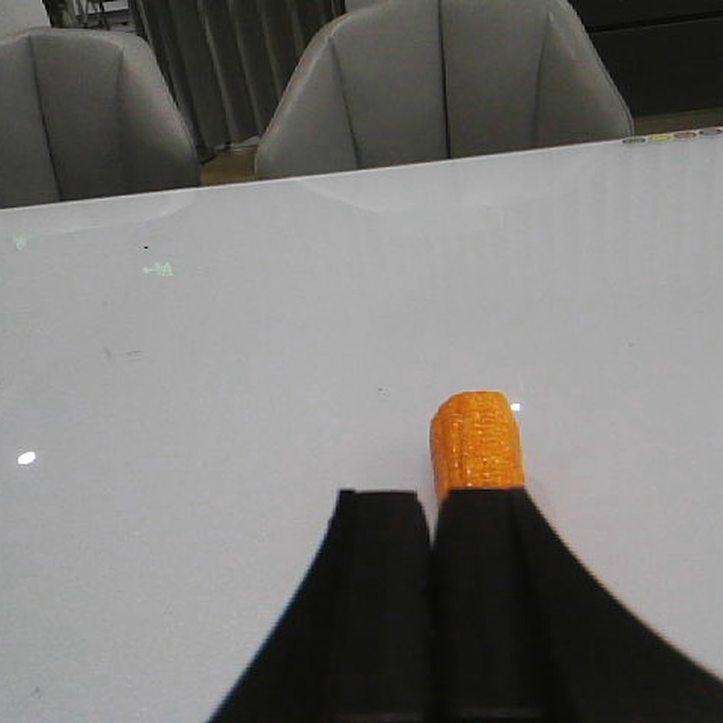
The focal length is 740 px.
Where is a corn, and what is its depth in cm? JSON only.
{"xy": [476, 442], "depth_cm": 33.0}
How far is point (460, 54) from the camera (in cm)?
98.6
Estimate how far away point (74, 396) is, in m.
0.49
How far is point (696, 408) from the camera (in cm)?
40.8
